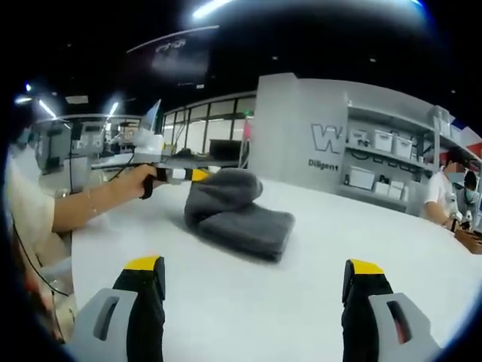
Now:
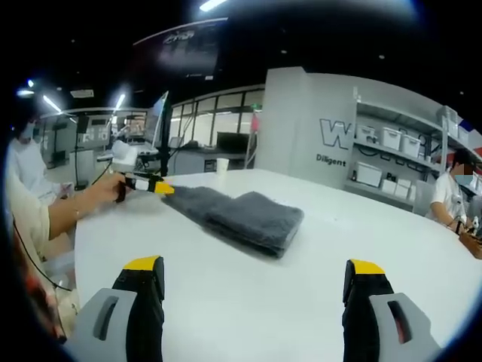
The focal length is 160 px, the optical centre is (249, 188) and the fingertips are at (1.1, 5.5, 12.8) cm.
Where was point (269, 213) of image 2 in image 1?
[262, 219]
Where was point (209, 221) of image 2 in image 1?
[205, 228]
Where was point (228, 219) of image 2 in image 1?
[223, 226]
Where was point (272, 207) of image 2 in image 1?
[265, 212]
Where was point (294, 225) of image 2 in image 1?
[287, 229]
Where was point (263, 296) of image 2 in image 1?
[261, 298]
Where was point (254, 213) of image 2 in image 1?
[248, 219]
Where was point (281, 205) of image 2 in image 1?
[273, 211]
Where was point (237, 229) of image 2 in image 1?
[232, 236]
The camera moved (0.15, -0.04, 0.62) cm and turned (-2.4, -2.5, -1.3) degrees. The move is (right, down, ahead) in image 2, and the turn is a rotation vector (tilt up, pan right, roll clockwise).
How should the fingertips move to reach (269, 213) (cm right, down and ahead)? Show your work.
Match in image 1: (262, 219)
Lens distortion: small
Without the rotation = (262, 219) rotated by (2.4, 2.5, 1.3) degrees = (268, 213)
Parallax in x = 268 − 269 = -1 px, too small to triangulate
Estimated depth ≈ 33.8 cm
Right of the camera = (x − centre x) × depth ÷ focal length = (269 − 249) × 33.8 ÷ 160 = 4.2 cm
Down from the camera = (y − centre y) × depth ÷ focal length = (213 − 188) × 33.8 ÷ 160 = 5.3 cm
From the fingertips = (right, down, depth) − fingertips = (4.2, 5.3, 33.8) − (1.1, 5.5, 12.8) = (3.1, -0.2, 21.0) cm
Is that point where the fingertips would close? no
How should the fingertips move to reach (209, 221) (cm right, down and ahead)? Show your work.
Match in image 1: (205, 228)
Lens distortion: small
Without the rotation = (205, 228) rotated by (2.4, 2.5, 1.3) degrees = (212, 220)
Parallax in x = 212 − 209 = 3 px, too small to triangulate
Estimated depth ≈ 31.6 cm
Right of the camera ≈ -8.1 cm
Down from the camera ≈ 6.7 cm
From the fingertips = (right, down, depth) − fingertips = (-8.1, 6.7, 31.6) − (1.1, 5.5, 12.8) = (-9.2, 1.2, 18.8) cm
Is that point where the fingertips would close? no
